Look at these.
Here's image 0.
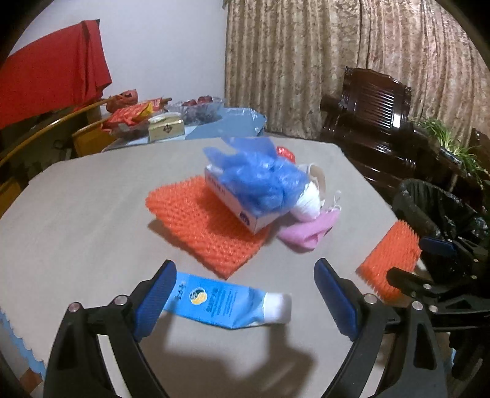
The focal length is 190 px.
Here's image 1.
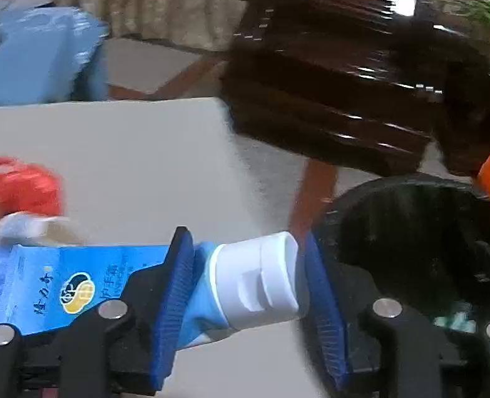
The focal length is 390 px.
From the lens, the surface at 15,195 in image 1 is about 29.1 centimeters away.
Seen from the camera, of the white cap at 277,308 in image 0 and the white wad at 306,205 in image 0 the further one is the white wad.
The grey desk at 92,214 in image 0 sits 25.8 centimeters from the camera.
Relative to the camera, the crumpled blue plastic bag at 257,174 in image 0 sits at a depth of 17.2 centimeters.
